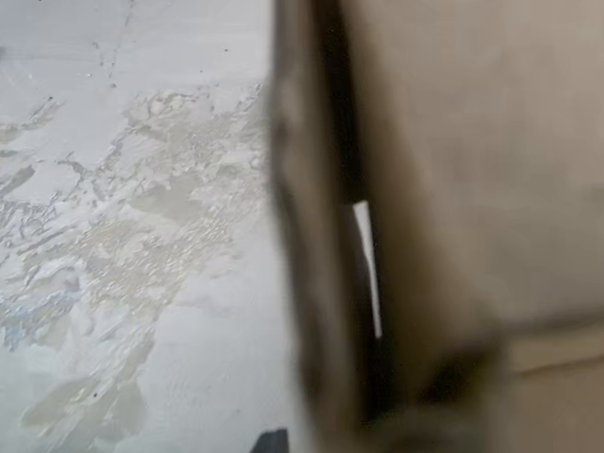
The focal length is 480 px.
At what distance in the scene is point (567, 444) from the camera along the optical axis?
153 millimetres

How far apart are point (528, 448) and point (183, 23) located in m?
0.283

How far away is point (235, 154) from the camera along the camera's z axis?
24.1cm

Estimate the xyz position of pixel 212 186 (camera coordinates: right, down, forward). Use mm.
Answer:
(-42, -19, 234)

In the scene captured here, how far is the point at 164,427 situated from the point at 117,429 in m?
0.018

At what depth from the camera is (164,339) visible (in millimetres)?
202

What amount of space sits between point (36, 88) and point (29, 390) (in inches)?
6.90

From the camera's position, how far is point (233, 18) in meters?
0.296

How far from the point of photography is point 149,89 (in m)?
0.278

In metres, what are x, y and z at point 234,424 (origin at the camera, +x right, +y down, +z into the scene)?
(-0.023, 0.065, 0.180)

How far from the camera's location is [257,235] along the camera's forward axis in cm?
21.6

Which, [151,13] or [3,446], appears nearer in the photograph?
[3,446]

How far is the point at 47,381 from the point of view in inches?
8.03

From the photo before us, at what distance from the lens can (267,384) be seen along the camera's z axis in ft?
0.604

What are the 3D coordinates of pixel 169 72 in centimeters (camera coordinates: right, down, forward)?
(-7.7, -8.6, 28.2)

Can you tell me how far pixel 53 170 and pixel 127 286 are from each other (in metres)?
0.087

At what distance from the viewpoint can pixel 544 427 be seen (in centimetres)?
15.6

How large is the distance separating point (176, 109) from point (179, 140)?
0.022 metres

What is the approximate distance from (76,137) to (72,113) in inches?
0.76
